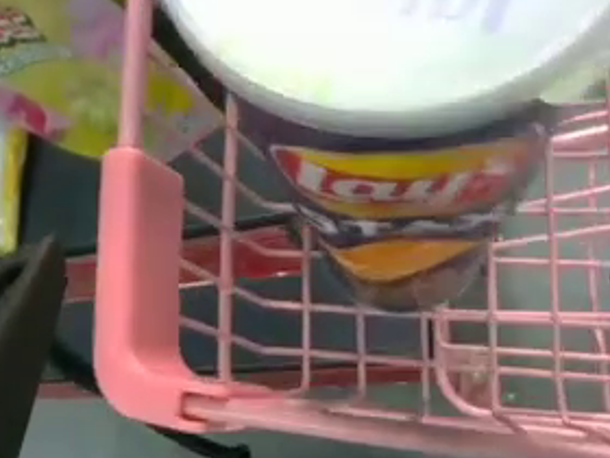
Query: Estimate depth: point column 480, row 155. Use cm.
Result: 11.5cm
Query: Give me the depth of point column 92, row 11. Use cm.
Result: 33.8cm
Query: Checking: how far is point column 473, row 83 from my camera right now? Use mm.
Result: 92mm
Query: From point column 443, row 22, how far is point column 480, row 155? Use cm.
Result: 2.8cm
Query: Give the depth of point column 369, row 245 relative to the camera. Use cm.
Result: 18.0cm
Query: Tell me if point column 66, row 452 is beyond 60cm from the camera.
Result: yes
